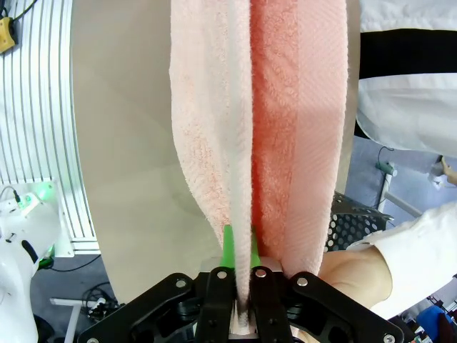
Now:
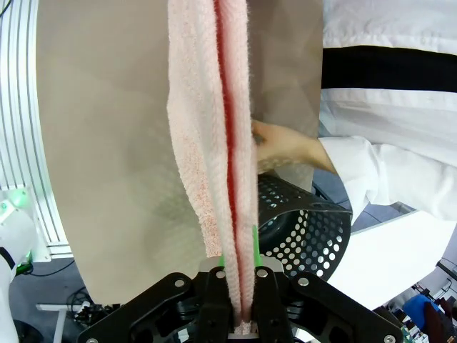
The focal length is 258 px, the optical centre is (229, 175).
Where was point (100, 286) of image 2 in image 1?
[125, 285]
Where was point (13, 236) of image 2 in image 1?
[36, 230]
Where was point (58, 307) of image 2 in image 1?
[73, 302]
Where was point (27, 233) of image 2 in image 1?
[51, 227]
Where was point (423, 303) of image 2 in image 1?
[437, 314]
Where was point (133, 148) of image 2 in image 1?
[172, 145]
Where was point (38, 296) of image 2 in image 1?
[53, 291]
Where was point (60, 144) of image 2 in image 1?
[95, 137]
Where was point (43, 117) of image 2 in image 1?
[78, 109]
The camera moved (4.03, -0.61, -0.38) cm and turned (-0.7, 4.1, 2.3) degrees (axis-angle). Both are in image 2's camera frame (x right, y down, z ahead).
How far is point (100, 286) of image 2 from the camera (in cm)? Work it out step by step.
Match in image 1: (125, 285)
Lens distortion: too large to triangulate
Depth ≈ 55.3 cm
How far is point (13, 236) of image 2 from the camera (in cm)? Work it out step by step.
Match in image 1: (36, 230)
Lens distortion: too large to triangulate
Depth ≈ 46.8 cm
